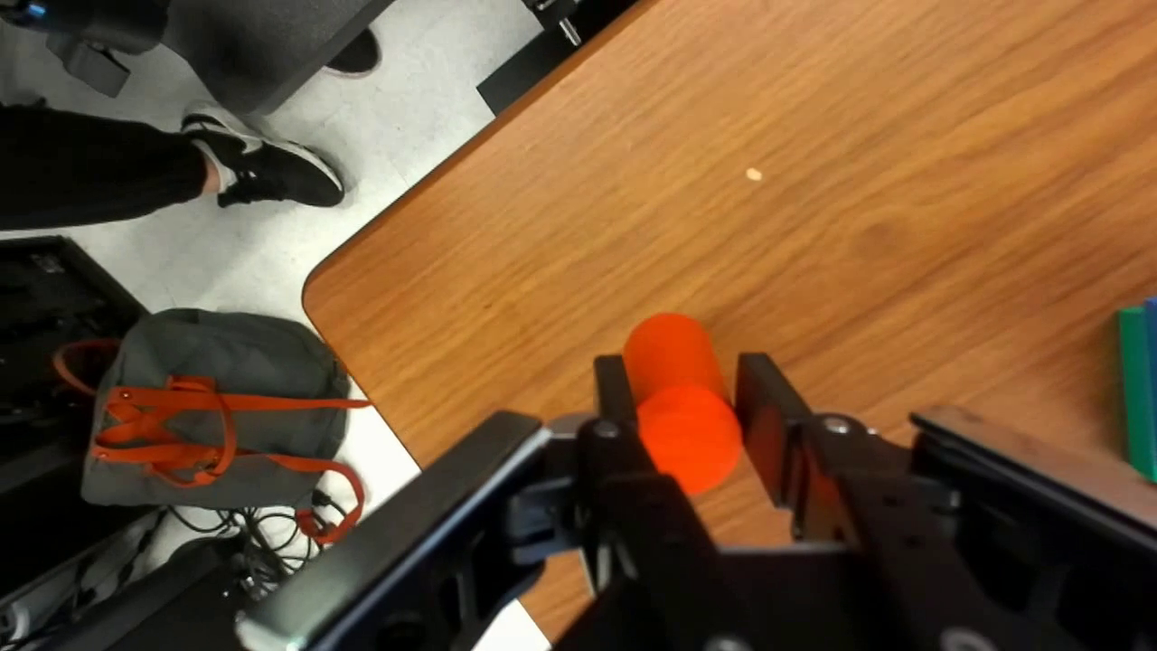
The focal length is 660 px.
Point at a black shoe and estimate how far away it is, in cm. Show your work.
Pixel: (283, 173)
Opposite edges: (242, 202), (272, 138)
Size in the image = sqrt((272 - 242)^2 + (202 - 138)^2) = 71 px
Real size ≈ 10.4 cm
Distance = focal length * real size / size in the image = 660 * 10.4 / 71 = 96.7 cm
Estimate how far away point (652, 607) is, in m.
0.075
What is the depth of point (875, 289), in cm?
25.2
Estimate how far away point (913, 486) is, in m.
0.102
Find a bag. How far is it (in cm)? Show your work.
Pixel: (219, 423)
Opposite edges: (195, 505), (230, 314)
Size in the image = sqrt((230 - 195)^2 + (505 - 314)^2) = 194 px
Real size ≈ 29.4 cm
Distance = focal length * real size / size in the image = 660 * 29.4 / 194 = 100.0 cm
